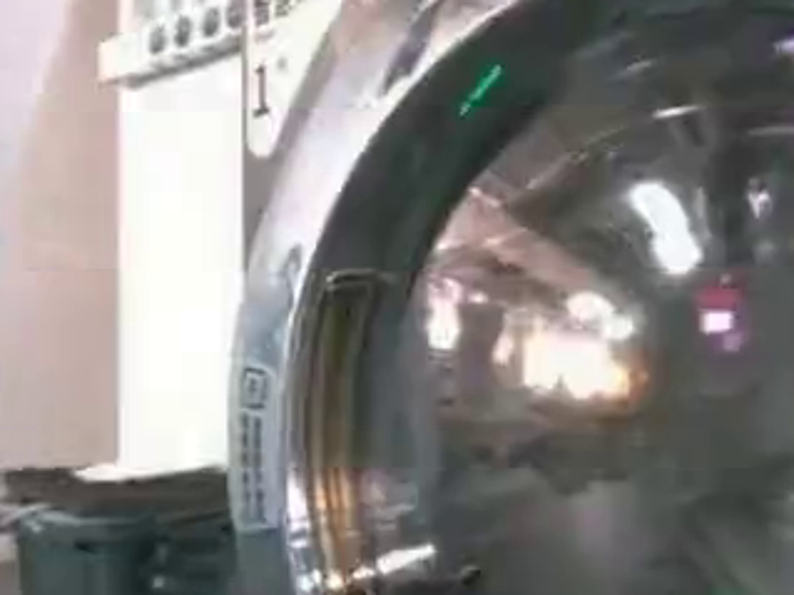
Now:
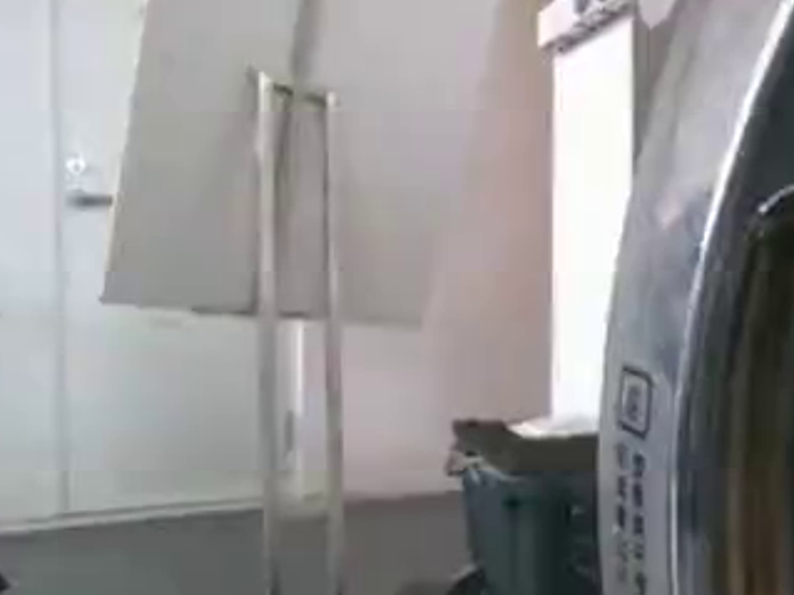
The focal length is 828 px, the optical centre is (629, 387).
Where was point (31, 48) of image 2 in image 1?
out of view
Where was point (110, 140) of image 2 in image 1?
out of view
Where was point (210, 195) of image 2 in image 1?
out of view
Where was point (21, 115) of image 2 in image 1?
out of view
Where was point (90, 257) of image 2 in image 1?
out of view
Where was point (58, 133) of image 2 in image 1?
out of view
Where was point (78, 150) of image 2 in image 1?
out of view
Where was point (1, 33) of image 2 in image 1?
out of view
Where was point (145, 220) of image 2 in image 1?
out of view
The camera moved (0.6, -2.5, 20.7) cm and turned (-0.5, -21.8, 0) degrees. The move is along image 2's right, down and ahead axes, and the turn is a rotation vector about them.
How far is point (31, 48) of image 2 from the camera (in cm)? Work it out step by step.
Same point in image 1: out of view, so can't triangulate
Depth ~ 231.7 cm
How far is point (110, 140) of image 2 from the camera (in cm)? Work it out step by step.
Same point in image 1: out of view, so can't triangulate
Depth ~ 243.2 cm
